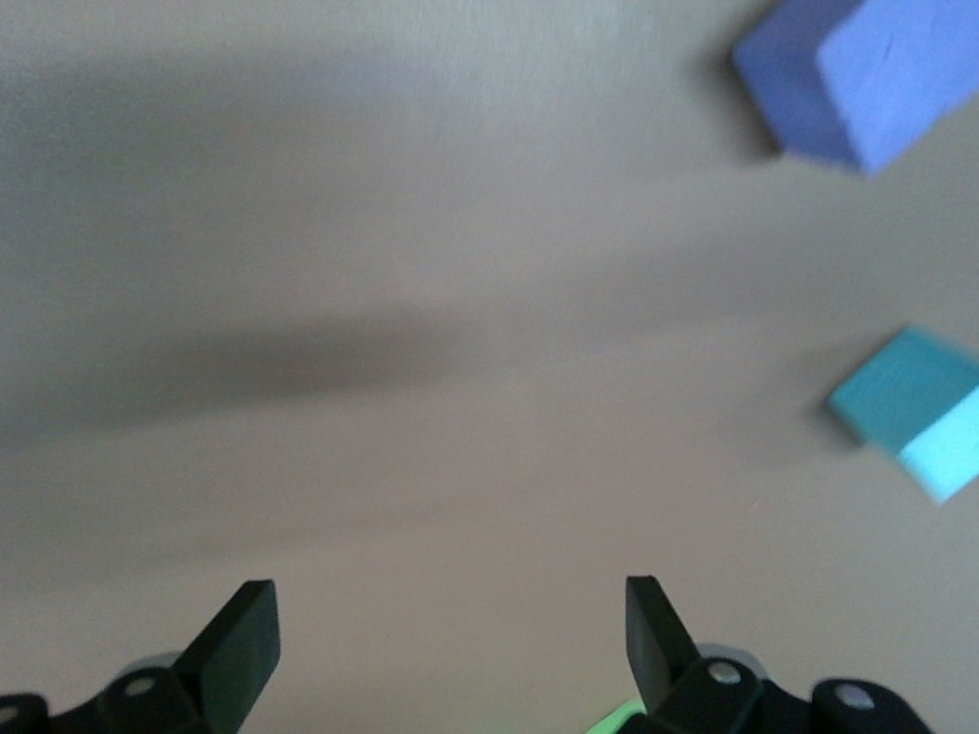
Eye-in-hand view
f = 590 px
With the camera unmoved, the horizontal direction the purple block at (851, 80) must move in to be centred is left.
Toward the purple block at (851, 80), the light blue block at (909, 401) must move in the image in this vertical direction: up.
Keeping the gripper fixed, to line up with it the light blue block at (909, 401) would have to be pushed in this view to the left.
